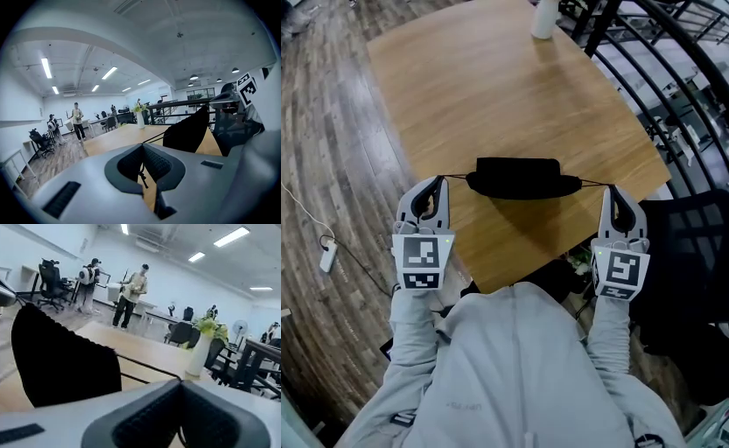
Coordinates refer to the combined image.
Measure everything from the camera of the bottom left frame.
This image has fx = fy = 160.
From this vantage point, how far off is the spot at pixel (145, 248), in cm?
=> That's 508.7 cm.
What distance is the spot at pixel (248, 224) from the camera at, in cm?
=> Around 242.1 cm.
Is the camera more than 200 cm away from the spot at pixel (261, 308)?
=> Yes.
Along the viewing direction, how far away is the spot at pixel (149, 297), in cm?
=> Depth: 557.0 cm.
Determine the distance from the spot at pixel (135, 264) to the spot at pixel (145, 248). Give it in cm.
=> About 69.6 cm apart.
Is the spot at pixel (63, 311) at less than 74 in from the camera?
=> No.
